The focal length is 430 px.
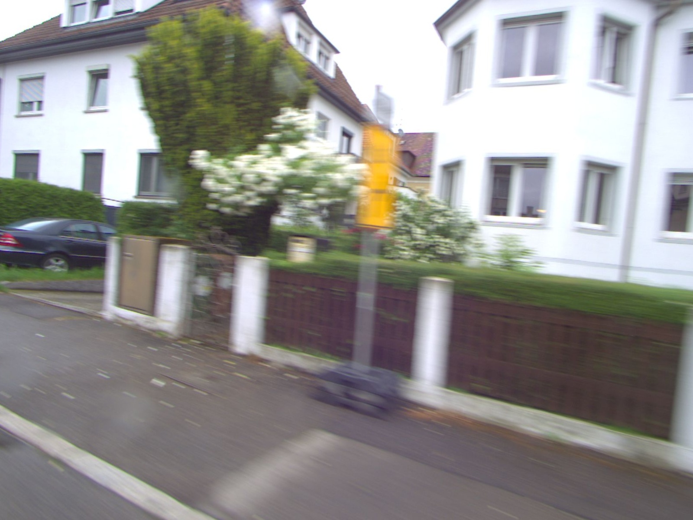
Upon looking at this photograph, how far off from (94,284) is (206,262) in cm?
554

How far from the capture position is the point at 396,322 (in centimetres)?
434

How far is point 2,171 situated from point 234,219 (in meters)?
17.0

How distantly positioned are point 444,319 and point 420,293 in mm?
345

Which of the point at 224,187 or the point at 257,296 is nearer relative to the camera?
the point at 257,296

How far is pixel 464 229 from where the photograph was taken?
32.0 ft

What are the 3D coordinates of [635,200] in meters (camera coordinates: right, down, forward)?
(6.75, -1.35, 9.58)

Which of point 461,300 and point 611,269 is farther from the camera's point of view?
point 611,269

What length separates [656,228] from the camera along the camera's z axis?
9.45m

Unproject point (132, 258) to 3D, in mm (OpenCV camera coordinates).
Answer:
(-3140, -21, 6553)

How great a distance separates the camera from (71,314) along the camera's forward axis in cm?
719

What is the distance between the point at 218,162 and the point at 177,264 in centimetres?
147

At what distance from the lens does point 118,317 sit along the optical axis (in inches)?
263

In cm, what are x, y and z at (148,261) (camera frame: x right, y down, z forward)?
(-280, 3, 631)

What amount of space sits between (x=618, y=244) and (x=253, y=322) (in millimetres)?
8568

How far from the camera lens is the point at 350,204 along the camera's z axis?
21.0ft

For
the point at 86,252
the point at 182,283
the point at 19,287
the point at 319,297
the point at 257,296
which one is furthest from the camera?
the point at 86,252

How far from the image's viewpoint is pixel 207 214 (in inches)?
271

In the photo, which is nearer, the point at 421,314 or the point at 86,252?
the point at 421,314

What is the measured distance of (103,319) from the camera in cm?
683

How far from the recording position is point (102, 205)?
13.7m

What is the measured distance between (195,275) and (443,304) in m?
3.76

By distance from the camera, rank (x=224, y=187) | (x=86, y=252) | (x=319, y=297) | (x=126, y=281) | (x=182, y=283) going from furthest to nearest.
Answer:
(x=86, y=252) → (x=126, y=281) → (x=182, y=283) → (x=224, y=187) → (x=319, y=297)
